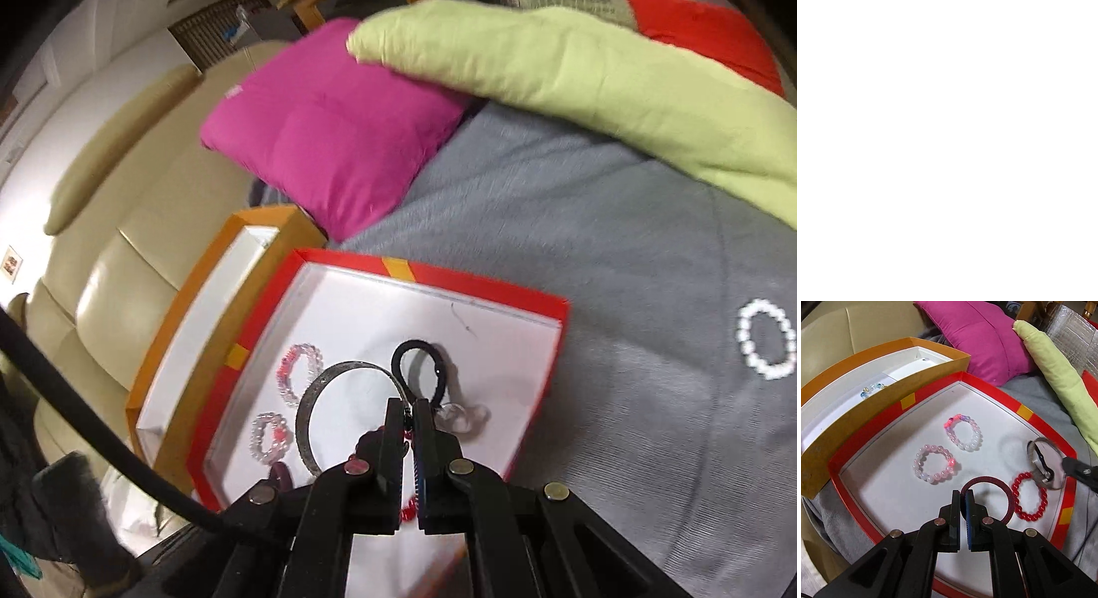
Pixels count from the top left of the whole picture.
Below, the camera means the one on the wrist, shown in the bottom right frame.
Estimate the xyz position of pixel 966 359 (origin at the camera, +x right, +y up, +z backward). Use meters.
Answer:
(0.028, 0.174, -0.229)

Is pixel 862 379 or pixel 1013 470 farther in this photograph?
pixel 862 379

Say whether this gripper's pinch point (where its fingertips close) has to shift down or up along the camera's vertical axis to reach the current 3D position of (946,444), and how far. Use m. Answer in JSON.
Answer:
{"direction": "up", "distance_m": 0.048}

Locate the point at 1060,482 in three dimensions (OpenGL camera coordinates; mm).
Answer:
(168, -49, -161)

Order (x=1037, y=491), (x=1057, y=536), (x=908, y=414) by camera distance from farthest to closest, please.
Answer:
(x=908, y=414) → (x=1037, y=491) → (x=1057, y=536)

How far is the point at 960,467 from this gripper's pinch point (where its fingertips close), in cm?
3.6

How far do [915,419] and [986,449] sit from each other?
10.4cm

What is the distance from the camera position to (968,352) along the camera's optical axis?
9.95 inches

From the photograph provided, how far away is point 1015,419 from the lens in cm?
22.0

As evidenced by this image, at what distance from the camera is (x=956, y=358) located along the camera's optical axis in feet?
0.82

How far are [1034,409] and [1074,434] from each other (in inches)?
6.31

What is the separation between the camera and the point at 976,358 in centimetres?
25.4

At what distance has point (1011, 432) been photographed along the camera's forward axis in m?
0.20

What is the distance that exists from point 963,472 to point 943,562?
0.10 metres

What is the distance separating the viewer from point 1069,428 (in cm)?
27.9

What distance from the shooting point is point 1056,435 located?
0.19m

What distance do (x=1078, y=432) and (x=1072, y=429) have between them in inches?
1.95

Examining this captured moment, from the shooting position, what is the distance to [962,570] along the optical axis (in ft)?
0.32

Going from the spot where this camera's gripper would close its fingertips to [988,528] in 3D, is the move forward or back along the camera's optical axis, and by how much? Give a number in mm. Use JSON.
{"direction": "back", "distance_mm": 62}

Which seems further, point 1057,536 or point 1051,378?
point 1051,378

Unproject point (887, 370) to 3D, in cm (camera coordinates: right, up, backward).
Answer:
(-13.5, 17.0, -24.6)

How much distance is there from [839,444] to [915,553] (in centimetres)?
14.3

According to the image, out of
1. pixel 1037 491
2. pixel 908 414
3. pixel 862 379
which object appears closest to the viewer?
pixel 1037 491

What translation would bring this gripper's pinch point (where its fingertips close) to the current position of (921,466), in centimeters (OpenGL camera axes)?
(-4.0, 2.4, -2.4)

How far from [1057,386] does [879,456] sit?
1.460ft

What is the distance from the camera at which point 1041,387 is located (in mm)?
335
